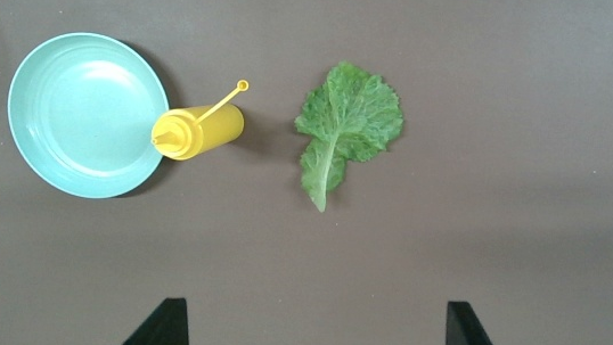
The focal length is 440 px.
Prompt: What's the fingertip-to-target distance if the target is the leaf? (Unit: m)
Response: Roughly 0.371 metres.

